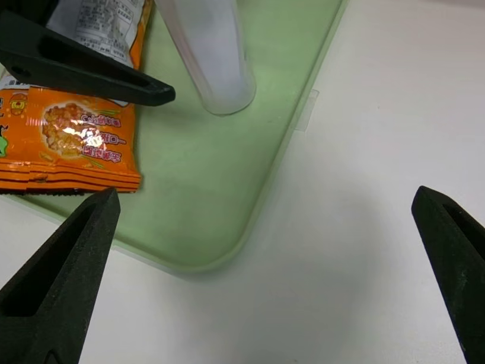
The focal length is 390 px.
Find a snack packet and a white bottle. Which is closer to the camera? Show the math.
Snack packet: at (50, 146), depth ≈ 22.7 cm
White bottle: at (203, 25), depth ≈ 17.7 cm
Compare the depths: 17.7 < 22.7
Closer to the camera: white bottle
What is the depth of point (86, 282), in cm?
9.1
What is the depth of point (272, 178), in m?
0.233
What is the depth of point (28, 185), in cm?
23.1
